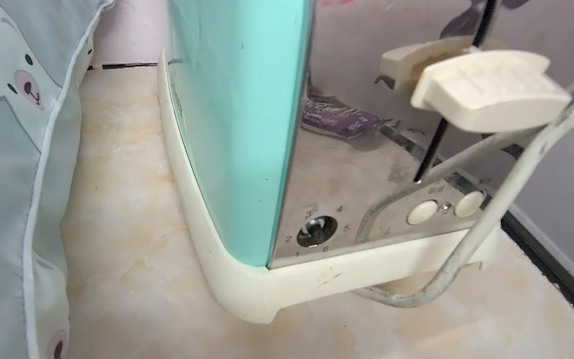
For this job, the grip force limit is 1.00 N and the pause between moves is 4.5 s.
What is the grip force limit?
The grip force limit is 1.00 N.
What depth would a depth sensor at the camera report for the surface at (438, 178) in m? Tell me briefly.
0.176 meters from the camera.
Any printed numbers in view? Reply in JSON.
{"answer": "yes"}
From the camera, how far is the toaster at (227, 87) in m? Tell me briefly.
0.137 meters from the camera.
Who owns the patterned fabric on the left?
Can't tell from the photo.
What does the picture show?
A mint-green and cream toaster with a shiny front panel stands on a marbled surface, beside grey-blue fabric with a cartoon animal print.
